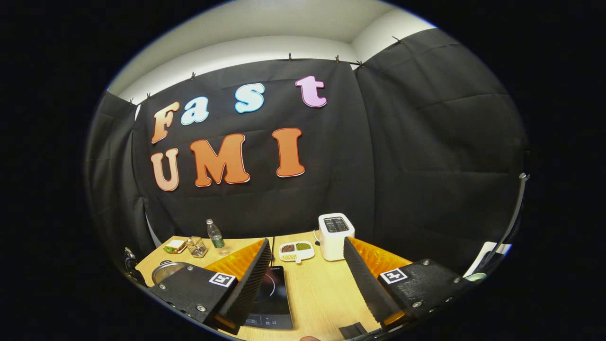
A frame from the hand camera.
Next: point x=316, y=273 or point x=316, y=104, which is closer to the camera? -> Point x=316, y=273
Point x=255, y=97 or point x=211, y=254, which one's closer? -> Point x=211, y=254
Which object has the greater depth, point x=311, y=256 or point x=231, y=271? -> Point x=311, y=256
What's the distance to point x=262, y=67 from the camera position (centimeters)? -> 83.2 centimetres
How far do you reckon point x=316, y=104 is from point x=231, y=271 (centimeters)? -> 103.6 centimetres
